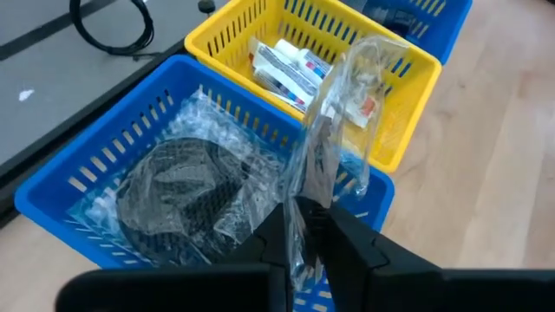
need to line up on the disc at (316,152), how much each way
No need to be exact. Write numbers in words. Answer: Right by two millimetres, up by twenty-seven millimetres
From the jaws, how far left or right is the bin at (103,165)? No need to be exact. Write numbers in words. Answer: Left by one hundred ten millimetres
